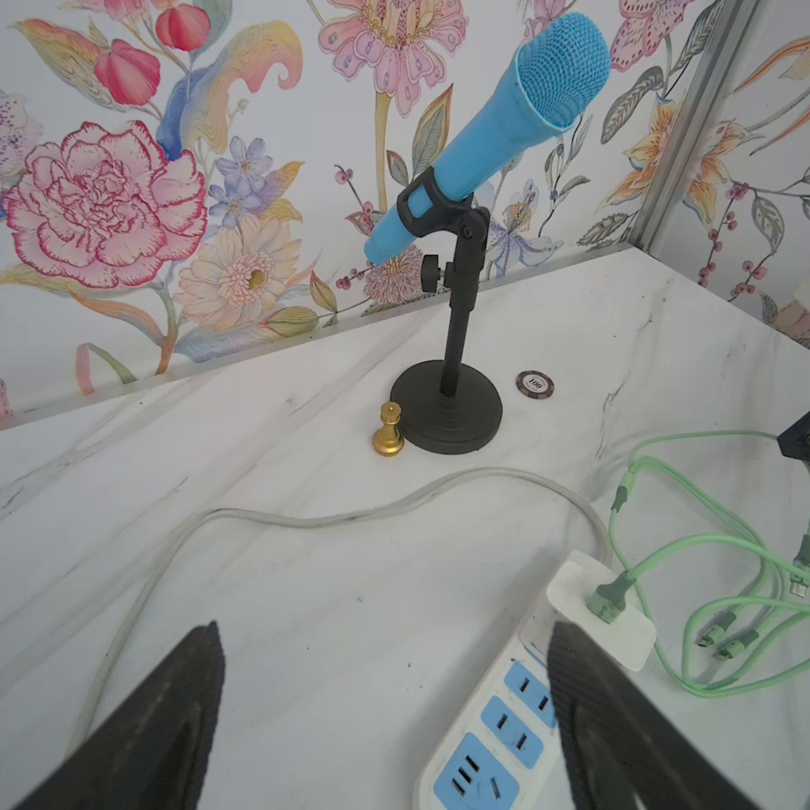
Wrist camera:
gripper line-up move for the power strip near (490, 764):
Right 5 cm / down 19 cm.
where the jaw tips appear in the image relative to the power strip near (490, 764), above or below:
Above.
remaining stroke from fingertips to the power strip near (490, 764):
7 cm.
